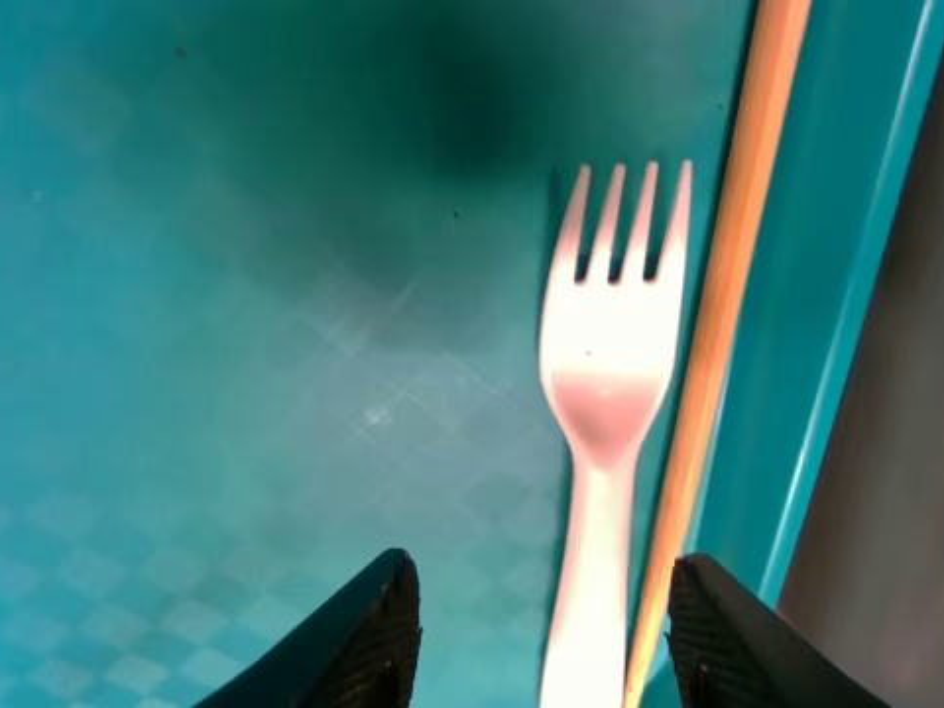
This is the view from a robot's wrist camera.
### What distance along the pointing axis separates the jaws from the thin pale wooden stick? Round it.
4 cm

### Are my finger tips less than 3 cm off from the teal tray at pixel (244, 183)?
nope

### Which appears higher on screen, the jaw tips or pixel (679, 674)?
the jaw tips

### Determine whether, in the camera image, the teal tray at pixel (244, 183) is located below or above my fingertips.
above

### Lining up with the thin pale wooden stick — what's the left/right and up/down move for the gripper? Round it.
4 cm to the right; 7 cm up

